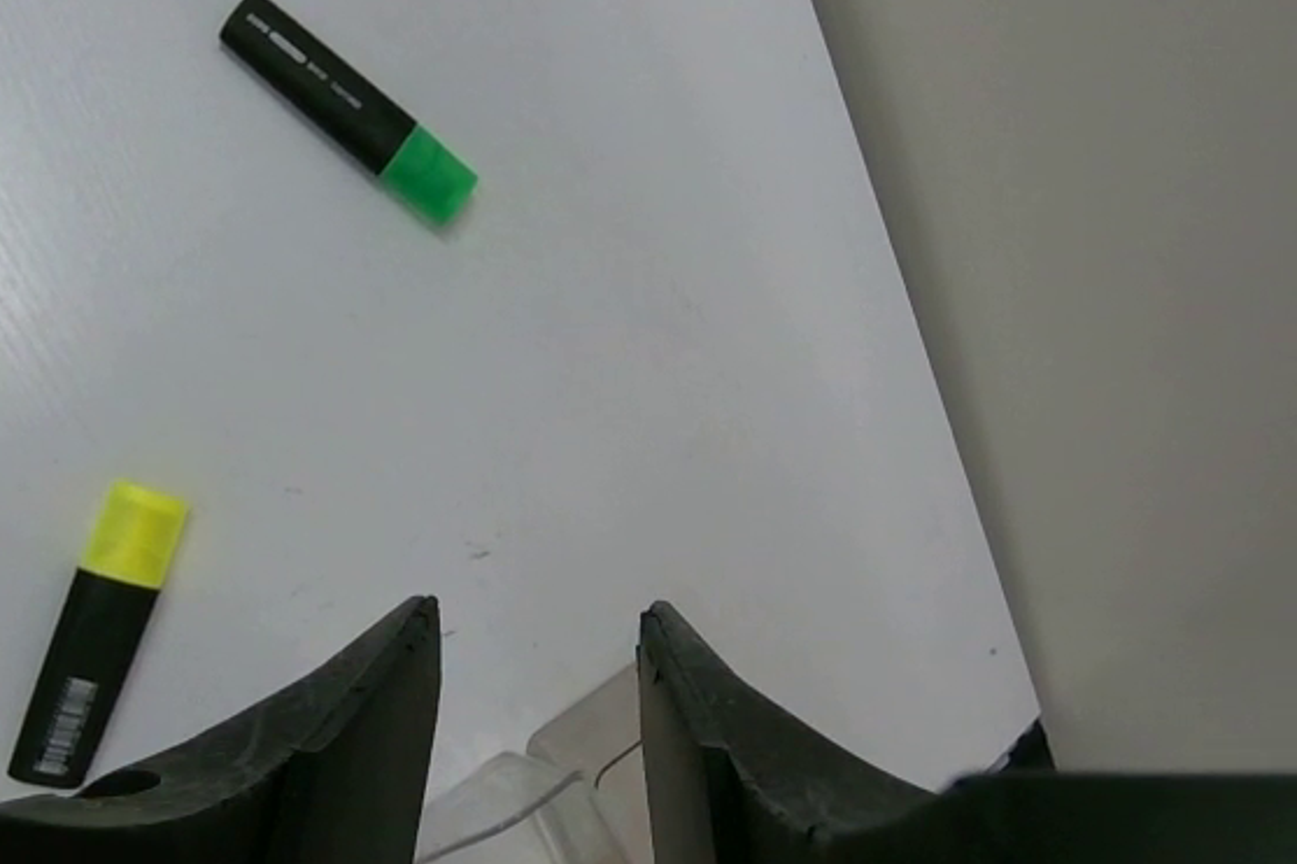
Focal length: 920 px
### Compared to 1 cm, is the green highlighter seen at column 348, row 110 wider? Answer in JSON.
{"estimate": true}

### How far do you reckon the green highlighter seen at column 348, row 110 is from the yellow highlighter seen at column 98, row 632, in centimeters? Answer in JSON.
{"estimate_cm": 20.8}

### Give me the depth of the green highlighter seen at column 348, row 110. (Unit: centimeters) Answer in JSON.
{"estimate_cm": 34.2}

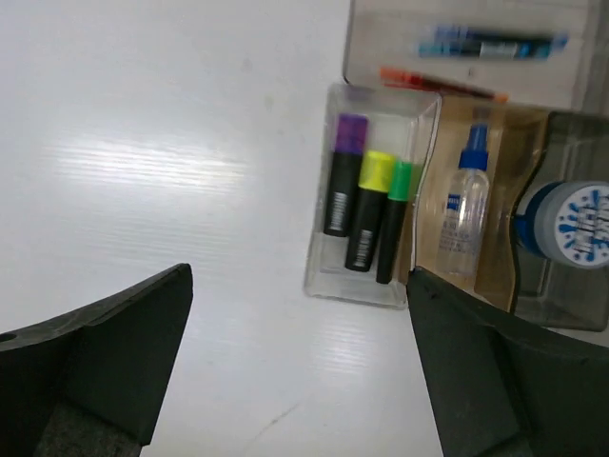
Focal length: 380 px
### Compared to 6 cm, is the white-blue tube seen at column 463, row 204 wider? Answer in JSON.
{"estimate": false}

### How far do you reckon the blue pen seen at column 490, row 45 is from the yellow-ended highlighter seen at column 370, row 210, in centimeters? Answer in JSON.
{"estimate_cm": 17.4}

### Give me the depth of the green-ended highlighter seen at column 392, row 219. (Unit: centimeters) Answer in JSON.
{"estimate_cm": 31.6}

